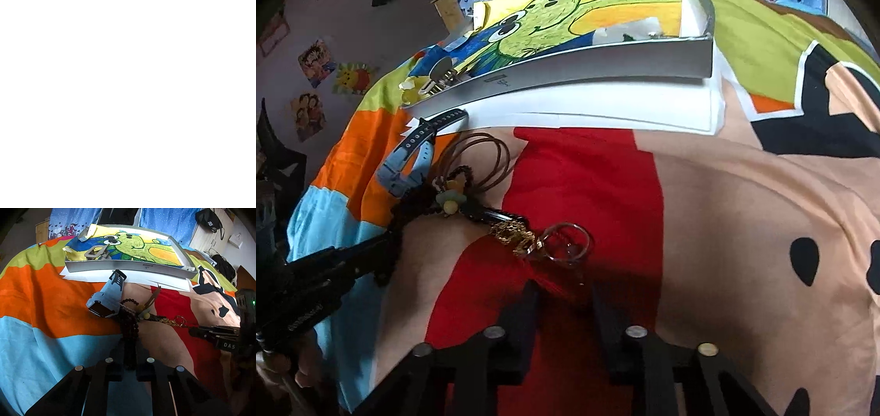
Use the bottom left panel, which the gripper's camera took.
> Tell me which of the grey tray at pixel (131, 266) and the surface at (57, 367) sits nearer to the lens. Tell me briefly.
the surface at (57, 367)
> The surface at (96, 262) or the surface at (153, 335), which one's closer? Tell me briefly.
The surface at (153, 335) is closer to the camera.
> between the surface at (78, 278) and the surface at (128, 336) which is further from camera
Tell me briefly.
The surface at (78, 278), by depth.
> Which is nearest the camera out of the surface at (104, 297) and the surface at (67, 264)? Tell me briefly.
The surface at (104, 297) sits closer.
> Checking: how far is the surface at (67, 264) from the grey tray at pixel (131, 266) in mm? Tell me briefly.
Straight line: 139 mm.
